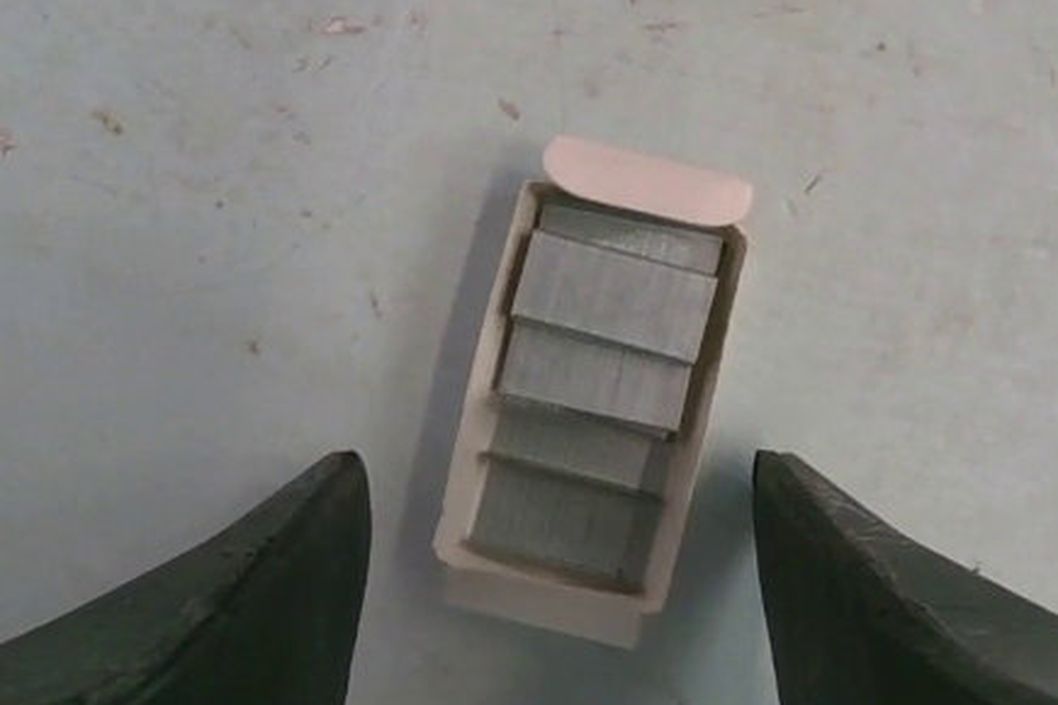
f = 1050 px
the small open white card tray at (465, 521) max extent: 69mm.
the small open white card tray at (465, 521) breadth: 35mm.
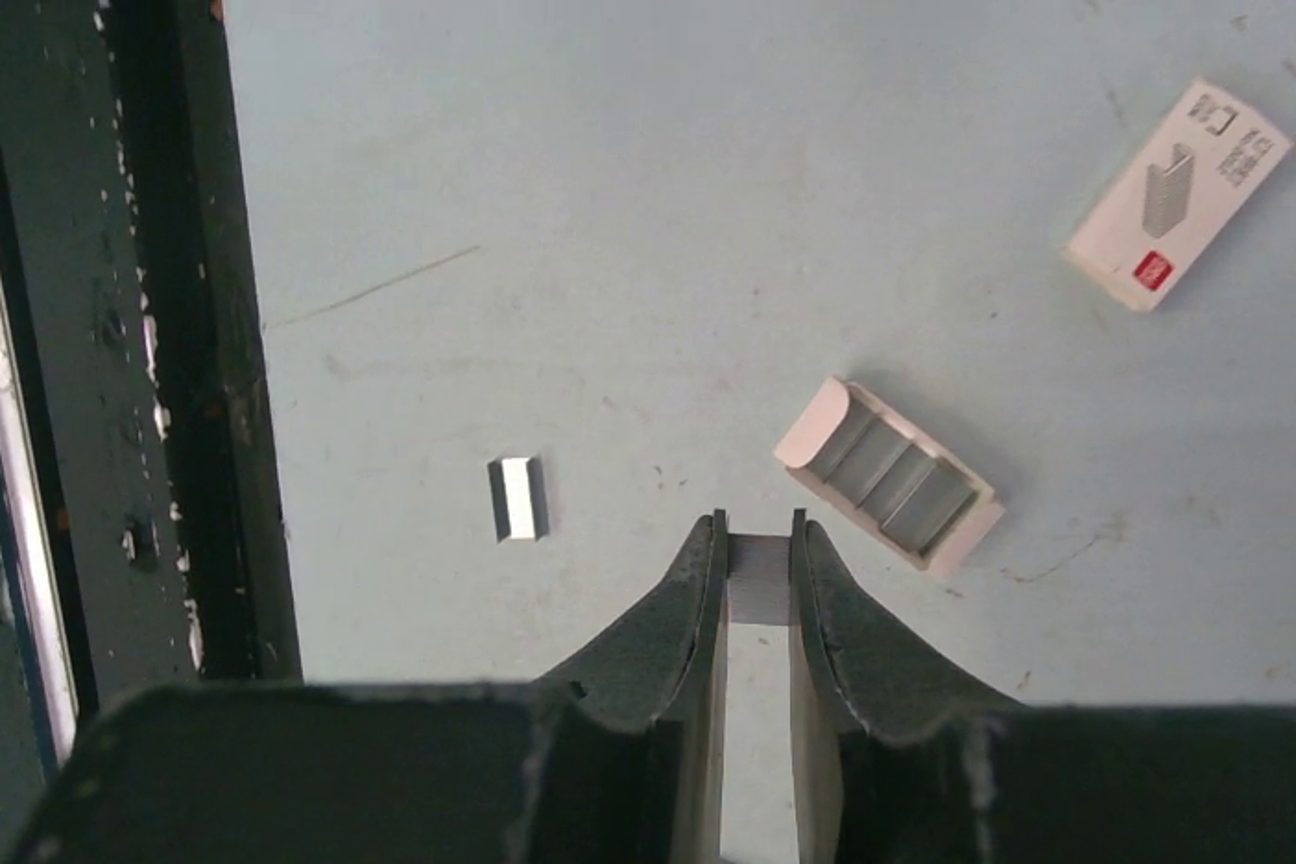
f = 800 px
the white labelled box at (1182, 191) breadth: 29mm.
